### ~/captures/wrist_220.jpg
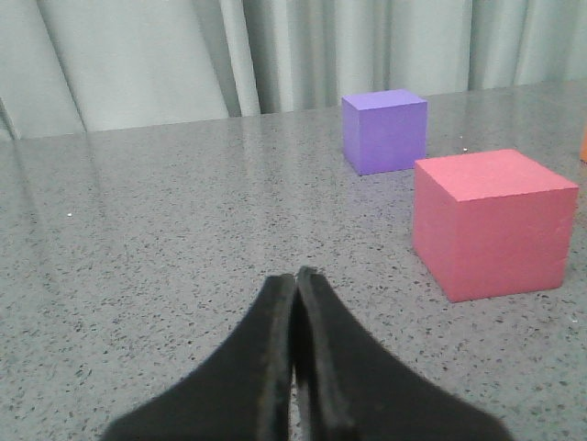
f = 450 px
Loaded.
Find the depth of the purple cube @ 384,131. 387mm.
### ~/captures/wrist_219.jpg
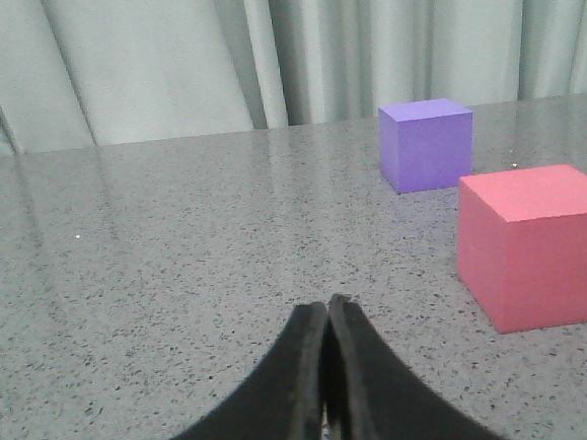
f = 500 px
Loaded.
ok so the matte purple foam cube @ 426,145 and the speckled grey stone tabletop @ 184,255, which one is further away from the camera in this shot The matte purple foam cube.
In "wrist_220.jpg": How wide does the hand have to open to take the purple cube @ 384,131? 83mm.
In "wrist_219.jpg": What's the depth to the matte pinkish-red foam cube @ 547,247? 218mm.
